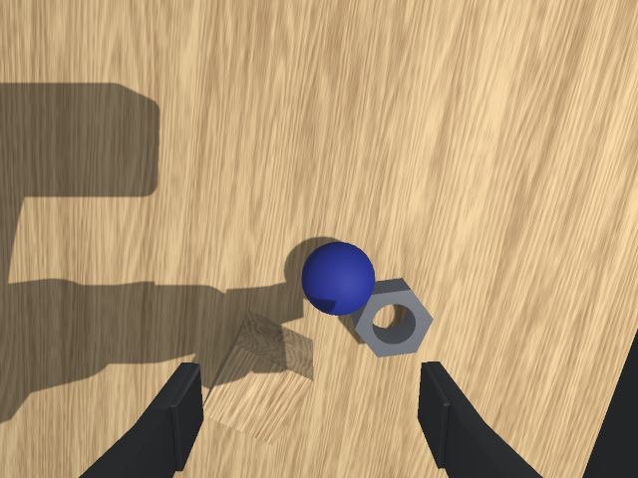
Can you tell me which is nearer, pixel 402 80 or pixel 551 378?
pixel 402 80

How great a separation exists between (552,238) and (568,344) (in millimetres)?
72

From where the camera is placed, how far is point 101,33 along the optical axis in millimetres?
190

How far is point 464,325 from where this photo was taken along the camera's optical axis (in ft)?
0.76

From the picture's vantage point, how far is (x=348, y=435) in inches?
9.72

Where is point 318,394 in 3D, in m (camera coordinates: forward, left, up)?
(0.239, 0.000, -0.101)

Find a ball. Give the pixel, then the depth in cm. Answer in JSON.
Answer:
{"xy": [338, 278], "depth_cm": 18.1}

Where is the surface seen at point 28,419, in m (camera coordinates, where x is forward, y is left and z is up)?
(0.238, 0.187, -0.116)

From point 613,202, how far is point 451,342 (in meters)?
0.12

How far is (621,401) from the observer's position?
22.71 inches

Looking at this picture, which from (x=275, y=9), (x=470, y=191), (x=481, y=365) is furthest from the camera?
(x=481, y=365)

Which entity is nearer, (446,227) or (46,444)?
(446,227)

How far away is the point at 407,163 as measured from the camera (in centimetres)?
20.8

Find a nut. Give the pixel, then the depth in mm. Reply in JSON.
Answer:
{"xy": [400, 333], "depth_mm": 220}

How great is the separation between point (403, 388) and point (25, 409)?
0.794 ft

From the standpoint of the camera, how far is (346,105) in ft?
0.66

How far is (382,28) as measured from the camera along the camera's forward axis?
193mm

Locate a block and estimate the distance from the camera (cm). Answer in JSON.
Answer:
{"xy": [261, 379], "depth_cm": 18.7}

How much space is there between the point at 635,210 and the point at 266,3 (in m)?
0.24

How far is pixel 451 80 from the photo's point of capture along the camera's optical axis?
199 millimetres
